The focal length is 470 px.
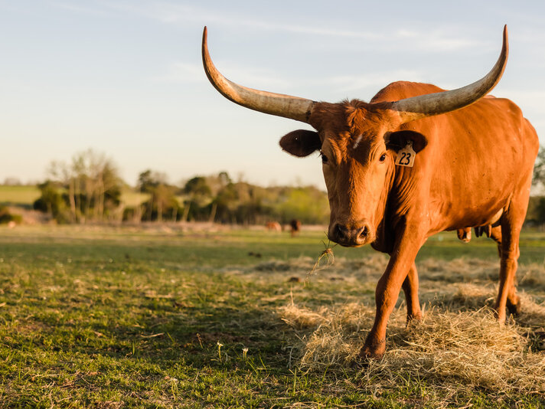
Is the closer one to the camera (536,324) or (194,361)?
(194,361)

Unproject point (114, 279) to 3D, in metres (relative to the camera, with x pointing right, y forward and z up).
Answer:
(-2.99, 8.93, -1.41)

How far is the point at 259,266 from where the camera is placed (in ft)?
38.5

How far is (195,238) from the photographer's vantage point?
27946 mm

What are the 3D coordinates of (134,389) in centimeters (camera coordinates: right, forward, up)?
(-100, 341, -134)

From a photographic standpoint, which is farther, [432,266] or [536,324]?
[432,266]

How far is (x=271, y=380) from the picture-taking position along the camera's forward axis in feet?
11.8

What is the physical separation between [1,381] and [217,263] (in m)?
9.91

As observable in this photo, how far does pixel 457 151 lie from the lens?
15.3 ft

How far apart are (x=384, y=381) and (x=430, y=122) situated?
237 centimetres

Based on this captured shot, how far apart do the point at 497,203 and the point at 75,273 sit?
811 centimetres

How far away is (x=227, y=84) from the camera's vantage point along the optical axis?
4.00 metres

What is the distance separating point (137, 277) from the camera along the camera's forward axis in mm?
9292

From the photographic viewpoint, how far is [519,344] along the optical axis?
4.23 meters

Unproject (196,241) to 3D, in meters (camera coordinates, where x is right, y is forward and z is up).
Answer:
(-3.99, 24.64, -1.94)

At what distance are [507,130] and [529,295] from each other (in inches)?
114

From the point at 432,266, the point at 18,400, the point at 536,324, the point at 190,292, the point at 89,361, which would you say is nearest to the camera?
the point at 18,400

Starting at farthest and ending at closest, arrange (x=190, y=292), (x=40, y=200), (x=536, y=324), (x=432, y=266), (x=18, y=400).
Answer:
(x=40, y=200) > (x=432, y=266) > (x=190, y=292) > (x=536, y=324) > (x=18, y=400)

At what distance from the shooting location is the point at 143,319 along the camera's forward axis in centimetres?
571

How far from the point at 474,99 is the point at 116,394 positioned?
11.3 feet

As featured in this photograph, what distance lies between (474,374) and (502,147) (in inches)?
110

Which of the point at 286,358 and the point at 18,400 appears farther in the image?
the point at 286,358

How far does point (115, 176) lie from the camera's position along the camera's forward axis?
181 feet
